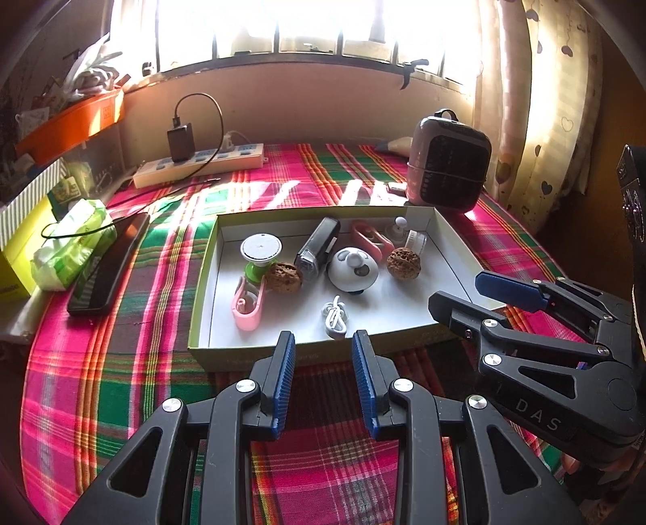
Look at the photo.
[INFO] nearer of the surface at 395,281 and the plaid tabletop at 120,363: the plaid tabletop at 120,363
[INFO] farther target (the surface at 405,221, the surface at 515,400): the surface at 405,221
[INFO] shallower of the surface at 277,313 and the surface at 462,168: the surface at 277,313
[INFO] farther from camera (the surface at 361,222 vs the surface at 452,410): the surface at 361,222
[INFO] Euclidean distance the plaid tabletop at 120,363 to the surface at 361,222: 266 mm
